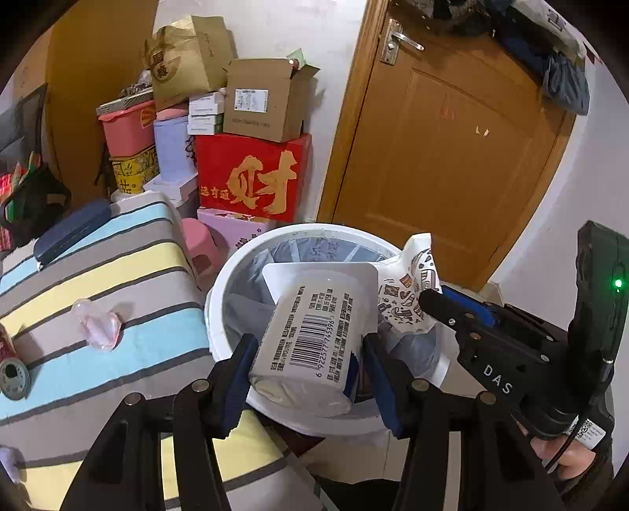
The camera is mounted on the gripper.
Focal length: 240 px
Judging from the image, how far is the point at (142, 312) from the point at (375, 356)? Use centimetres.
19.9 cm
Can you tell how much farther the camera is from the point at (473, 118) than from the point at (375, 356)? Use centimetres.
45.3 cm
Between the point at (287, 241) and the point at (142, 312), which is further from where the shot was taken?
The point at (287, 241)
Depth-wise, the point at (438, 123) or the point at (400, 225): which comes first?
The point at (438, 123)
